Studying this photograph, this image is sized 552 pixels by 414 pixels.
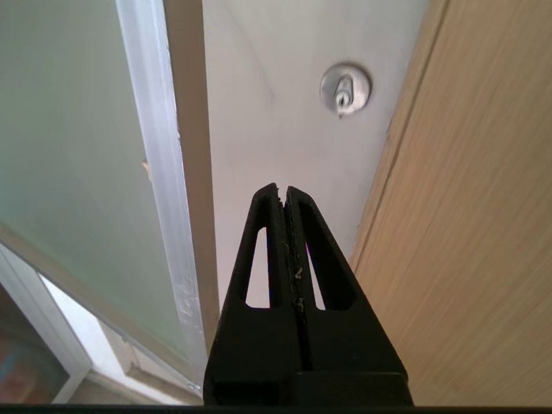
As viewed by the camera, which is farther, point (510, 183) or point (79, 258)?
point (79, 258)

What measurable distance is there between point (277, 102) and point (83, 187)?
21.7 centimetres

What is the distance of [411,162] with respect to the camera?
0.231m

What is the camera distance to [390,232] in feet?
0.887

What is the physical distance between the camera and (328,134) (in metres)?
0.405

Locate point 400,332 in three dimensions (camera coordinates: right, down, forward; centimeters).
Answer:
(10.8, 10.9, 33.3)

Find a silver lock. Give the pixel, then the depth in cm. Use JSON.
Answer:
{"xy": [346, 88], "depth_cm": 36.5}

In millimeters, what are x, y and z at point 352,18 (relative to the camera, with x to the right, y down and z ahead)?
(65, -162, 325)

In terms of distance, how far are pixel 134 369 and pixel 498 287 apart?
1.013 metres

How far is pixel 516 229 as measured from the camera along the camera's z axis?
0.226 metres

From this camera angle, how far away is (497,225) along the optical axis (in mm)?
230

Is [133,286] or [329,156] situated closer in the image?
[133,286]

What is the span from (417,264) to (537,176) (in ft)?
0.327

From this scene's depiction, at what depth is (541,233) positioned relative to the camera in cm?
22.1

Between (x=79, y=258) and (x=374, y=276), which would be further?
(x=79, y=258)

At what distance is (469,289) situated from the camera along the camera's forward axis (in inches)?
10.61

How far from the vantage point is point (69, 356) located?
998 millimetres

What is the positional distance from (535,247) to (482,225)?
30 millimetres
